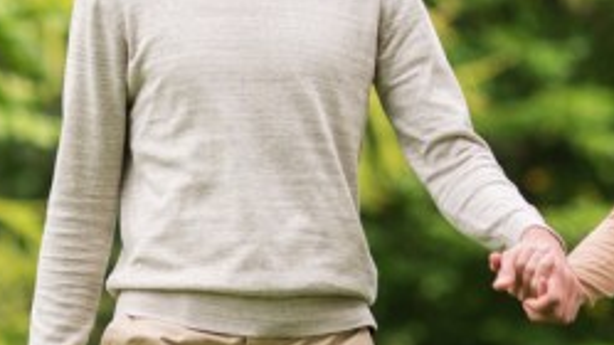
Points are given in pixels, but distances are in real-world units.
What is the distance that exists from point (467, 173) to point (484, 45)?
22.8 m

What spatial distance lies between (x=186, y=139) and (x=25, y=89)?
529 inches

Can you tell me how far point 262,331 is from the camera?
663cm

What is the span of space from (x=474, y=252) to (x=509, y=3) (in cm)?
184

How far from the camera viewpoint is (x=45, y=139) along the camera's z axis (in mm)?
19364

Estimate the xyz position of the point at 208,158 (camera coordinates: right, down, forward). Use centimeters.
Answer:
(-15, -2, 662)

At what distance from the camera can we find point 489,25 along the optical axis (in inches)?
1197

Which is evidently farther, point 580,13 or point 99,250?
point 580,13

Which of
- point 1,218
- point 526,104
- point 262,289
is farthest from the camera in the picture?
point 526,104

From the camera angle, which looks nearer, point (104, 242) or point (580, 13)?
point (104, 242)

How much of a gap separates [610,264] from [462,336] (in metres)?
24.9

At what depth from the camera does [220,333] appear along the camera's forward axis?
663 cm

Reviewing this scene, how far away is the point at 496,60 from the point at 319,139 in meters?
22.1

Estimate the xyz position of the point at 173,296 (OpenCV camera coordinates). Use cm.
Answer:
(-20, 19, 667)

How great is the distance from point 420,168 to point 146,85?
1.68 feet

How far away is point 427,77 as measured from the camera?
692 cm

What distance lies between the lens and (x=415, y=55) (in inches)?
272

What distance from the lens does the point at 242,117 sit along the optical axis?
6607 mm

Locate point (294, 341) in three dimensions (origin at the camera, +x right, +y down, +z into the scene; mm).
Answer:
(-19, 258, 6668)

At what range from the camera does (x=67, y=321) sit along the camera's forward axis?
6.94 m

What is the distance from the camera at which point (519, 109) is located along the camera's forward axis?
2976cm

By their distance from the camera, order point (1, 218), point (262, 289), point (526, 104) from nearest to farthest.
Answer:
point (262, 289) → point (1, 218) → point (526, 104)

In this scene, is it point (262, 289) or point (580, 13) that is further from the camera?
point (580, 13)
